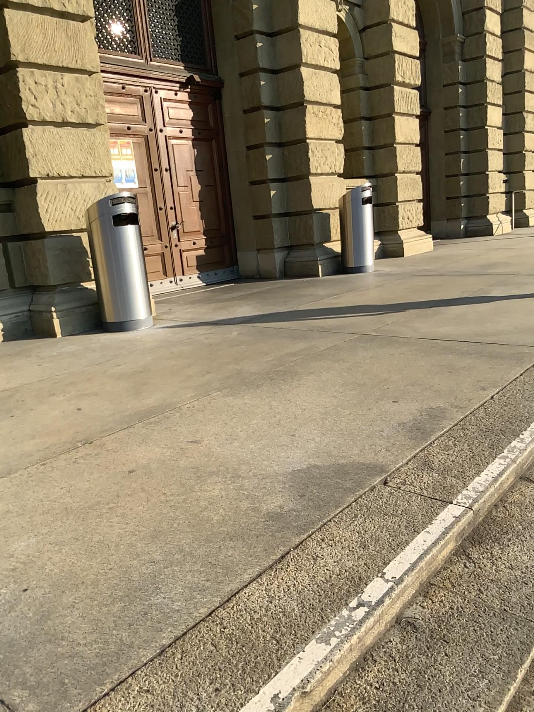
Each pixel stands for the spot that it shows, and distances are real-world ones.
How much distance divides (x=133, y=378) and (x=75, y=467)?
1305 mm

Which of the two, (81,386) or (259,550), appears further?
(81,386)

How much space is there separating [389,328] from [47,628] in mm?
3446

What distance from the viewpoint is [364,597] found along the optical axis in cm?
156

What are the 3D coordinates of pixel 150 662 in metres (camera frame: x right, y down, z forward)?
(-0.27, 0.72, 1.37)

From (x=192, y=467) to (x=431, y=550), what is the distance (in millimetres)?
1046

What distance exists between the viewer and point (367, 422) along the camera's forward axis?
2.73 meters

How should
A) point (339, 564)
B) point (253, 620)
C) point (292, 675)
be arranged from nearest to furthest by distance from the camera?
1. point (292, 675)
2. point (253, 620)
3. point (339, 564)

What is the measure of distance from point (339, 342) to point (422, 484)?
87.2 inches

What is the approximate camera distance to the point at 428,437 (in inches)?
98.7

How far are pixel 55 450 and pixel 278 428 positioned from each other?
103 centimetres

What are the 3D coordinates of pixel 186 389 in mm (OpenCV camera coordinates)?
(-465, 241, 3461)

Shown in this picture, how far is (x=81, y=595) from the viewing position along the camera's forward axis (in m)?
1.64

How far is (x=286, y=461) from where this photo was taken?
7.89 ft

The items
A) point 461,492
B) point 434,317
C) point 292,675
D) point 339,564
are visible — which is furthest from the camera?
point 434,317

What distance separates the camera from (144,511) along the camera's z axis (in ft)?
6.82

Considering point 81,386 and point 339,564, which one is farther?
point 81,386

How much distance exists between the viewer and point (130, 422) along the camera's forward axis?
9.80ft

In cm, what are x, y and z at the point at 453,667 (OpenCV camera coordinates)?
(46, 79, 146)

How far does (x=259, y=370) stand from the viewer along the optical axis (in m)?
3.72

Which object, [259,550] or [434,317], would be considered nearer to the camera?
[259,550]

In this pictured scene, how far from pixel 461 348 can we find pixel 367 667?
2.66 m

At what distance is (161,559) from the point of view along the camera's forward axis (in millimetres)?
1778
